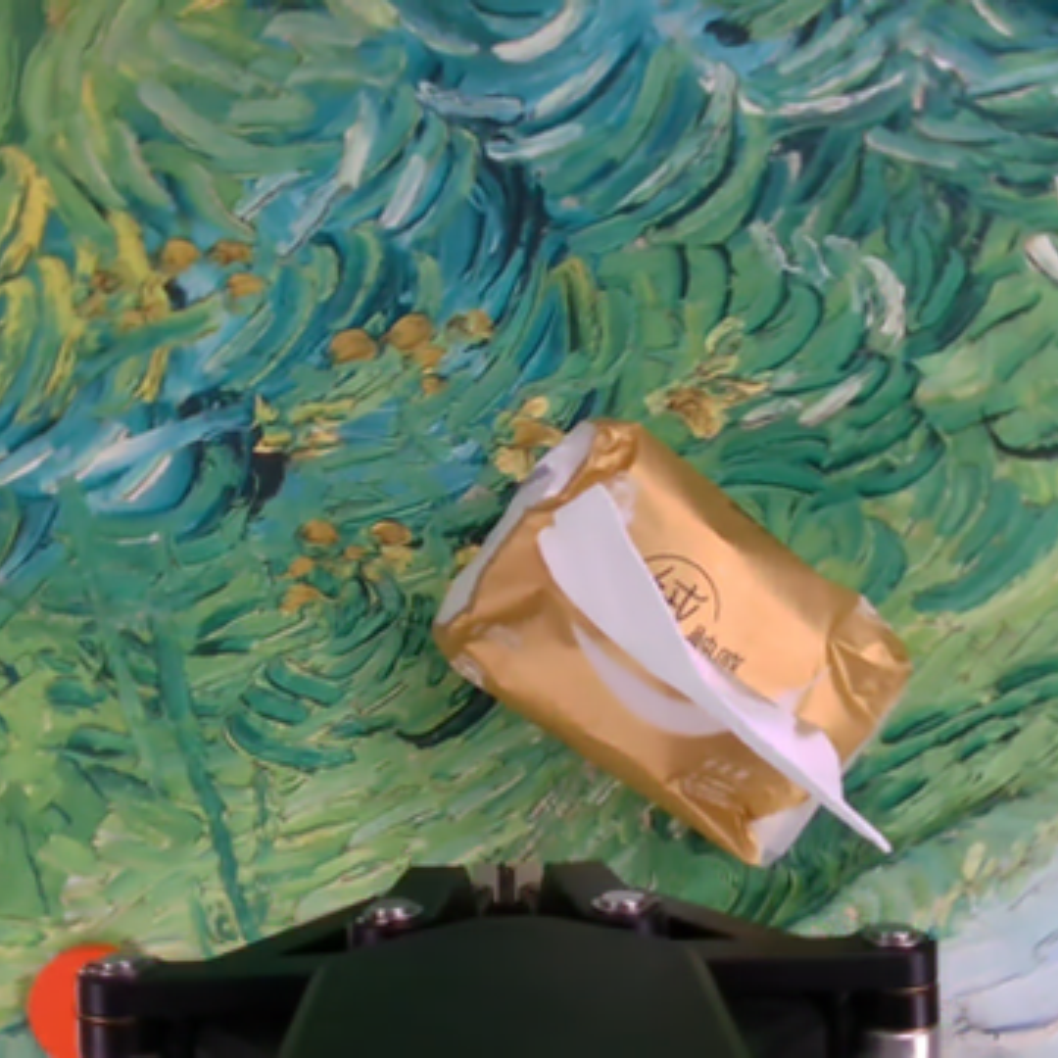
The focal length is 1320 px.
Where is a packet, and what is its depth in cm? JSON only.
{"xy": [639, 618], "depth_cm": 36.0}
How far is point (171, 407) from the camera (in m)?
0.455
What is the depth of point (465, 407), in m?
0.460
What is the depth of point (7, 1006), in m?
0.455
